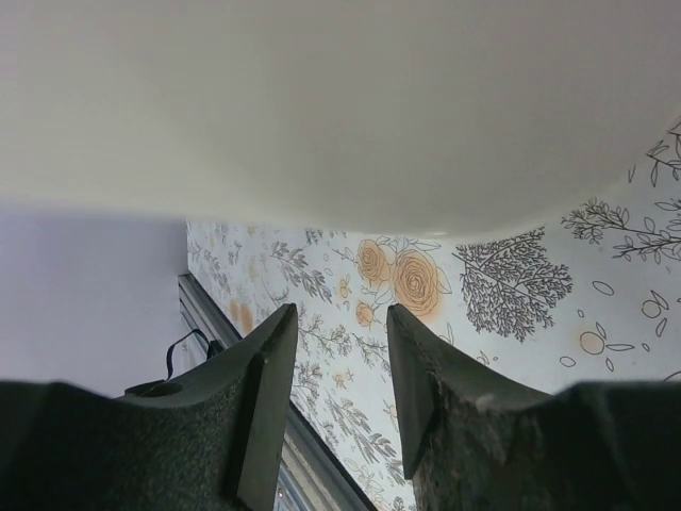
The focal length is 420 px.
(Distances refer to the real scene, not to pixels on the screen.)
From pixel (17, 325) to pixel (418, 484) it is 745 millimeters.
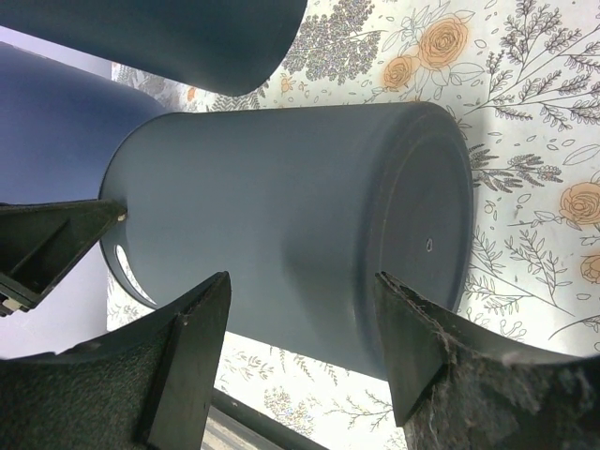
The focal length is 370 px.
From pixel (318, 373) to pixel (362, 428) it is 65 millimeters.
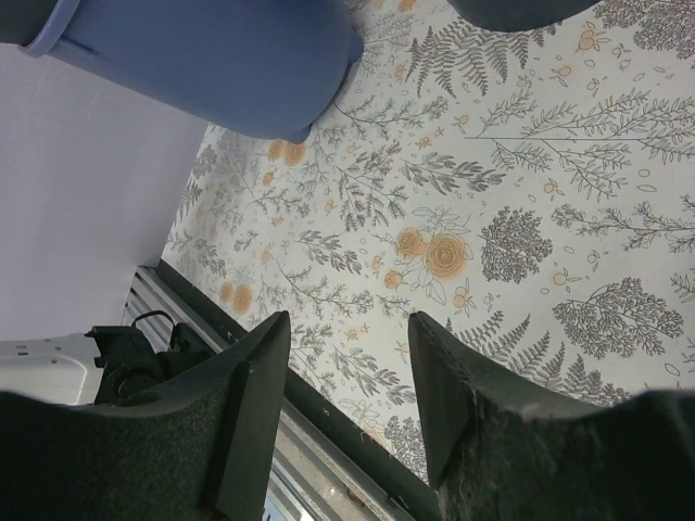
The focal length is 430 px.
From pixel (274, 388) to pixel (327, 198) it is 383 millimeters.
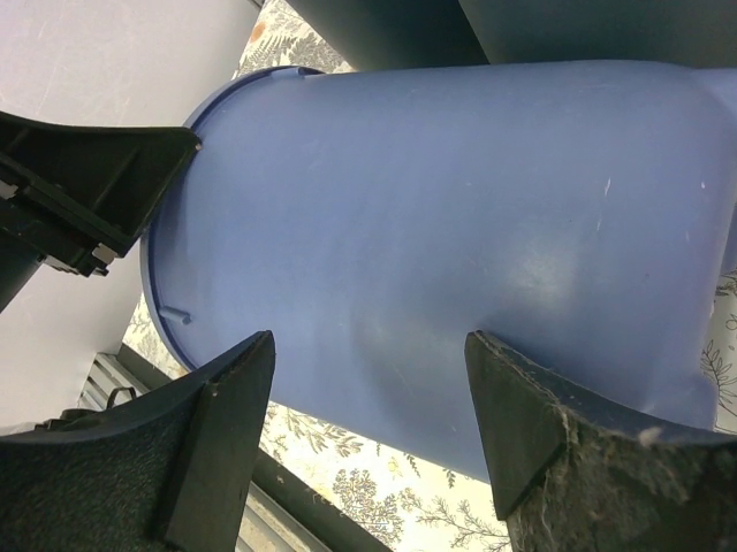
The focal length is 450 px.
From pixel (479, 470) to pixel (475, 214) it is 98 millimeters.
